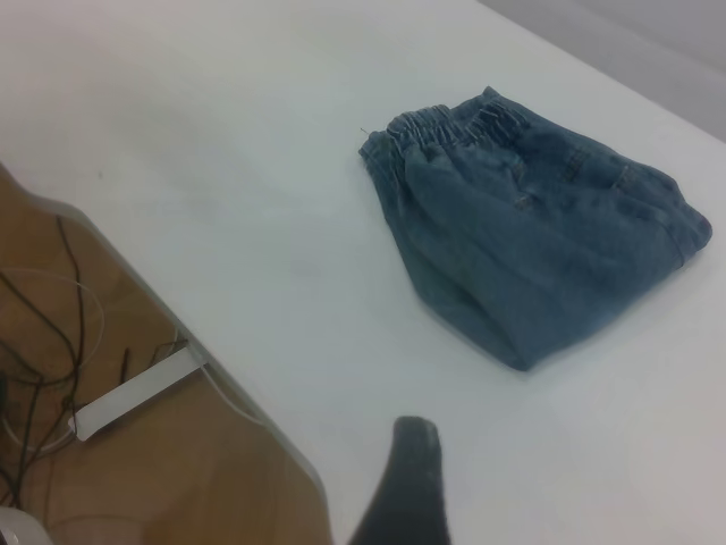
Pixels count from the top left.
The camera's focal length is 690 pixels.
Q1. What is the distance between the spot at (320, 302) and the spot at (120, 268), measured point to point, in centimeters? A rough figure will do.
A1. Approximately 20 centimetres

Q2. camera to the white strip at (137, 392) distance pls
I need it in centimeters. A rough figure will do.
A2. Approximately 134 centimetres

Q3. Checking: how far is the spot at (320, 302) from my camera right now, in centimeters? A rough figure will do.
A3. Approximately 54 centimetres

